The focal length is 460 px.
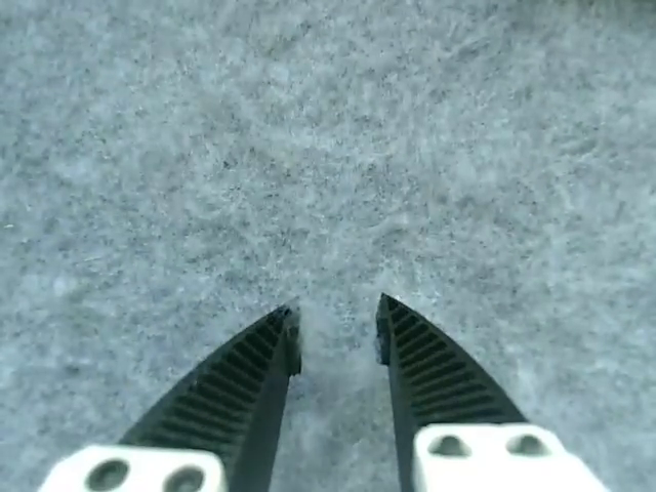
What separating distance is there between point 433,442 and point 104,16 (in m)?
0.153

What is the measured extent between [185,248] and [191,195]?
16 millimetres

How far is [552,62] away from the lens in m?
0.135

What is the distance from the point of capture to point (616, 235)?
129mm

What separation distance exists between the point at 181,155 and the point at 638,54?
13.7cm

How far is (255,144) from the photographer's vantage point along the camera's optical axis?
0.139 m

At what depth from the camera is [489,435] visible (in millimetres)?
81

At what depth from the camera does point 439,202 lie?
0.134m

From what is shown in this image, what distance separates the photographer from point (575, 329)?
0.127 m

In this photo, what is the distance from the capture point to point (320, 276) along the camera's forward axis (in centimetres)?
13.4

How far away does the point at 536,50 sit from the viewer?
13.6cm

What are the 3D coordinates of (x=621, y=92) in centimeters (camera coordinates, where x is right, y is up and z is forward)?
(8.5, 4.4, 13.3)

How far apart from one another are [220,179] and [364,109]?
48 millimetres

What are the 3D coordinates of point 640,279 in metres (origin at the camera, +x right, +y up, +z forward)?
(0.086, -0.009, 0.128)

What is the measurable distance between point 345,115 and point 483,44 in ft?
0.148

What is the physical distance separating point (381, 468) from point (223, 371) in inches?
2.30

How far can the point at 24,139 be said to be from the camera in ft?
0.474

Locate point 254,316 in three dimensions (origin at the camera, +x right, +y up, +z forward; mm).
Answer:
(-21, -21, 135)
